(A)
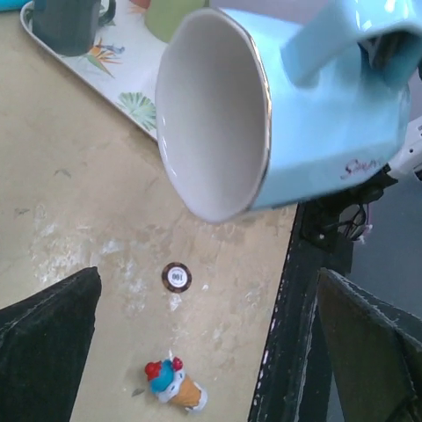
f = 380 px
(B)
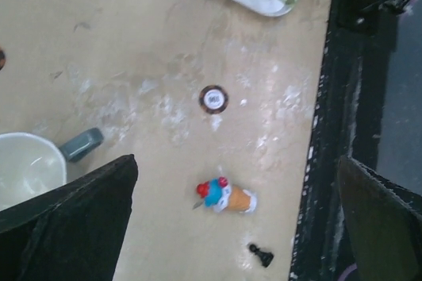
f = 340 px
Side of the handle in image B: left.
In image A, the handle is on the right.
